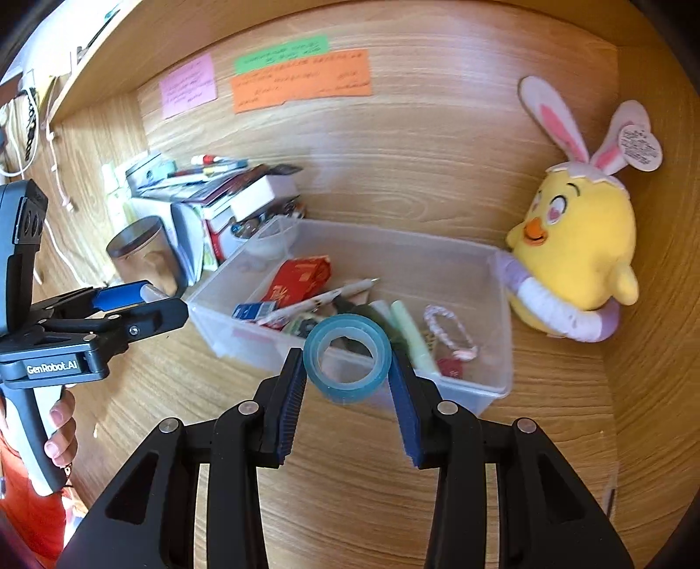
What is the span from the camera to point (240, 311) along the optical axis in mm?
260

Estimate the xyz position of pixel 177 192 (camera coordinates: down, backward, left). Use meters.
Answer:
(-0.130, -0.293, 0.222)

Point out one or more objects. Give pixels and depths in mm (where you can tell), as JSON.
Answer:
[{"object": "blue tape roll", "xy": [347, 357], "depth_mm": 164}, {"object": "bin", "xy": [489, 385]}]

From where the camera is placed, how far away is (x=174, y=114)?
33.8 centimetres

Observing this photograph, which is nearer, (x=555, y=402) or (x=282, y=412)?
(x=282, y=412)

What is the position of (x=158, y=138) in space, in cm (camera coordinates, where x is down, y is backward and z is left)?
(-30.5, -38.2, 37.4)

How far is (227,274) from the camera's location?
25.0 centimetres

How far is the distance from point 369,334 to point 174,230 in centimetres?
30.7

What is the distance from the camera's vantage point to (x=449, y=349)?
0.784 feet

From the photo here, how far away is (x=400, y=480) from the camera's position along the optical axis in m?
0.159

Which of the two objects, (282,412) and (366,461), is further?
(366,461)

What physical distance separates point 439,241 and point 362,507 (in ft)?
0.800

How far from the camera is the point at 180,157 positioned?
1.320 feet

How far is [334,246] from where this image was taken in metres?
0.310

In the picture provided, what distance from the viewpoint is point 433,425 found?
0.233 ft

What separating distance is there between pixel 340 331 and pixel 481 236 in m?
0.297

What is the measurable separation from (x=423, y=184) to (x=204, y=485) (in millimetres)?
399

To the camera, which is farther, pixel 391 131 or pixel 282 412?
pixel 391 131
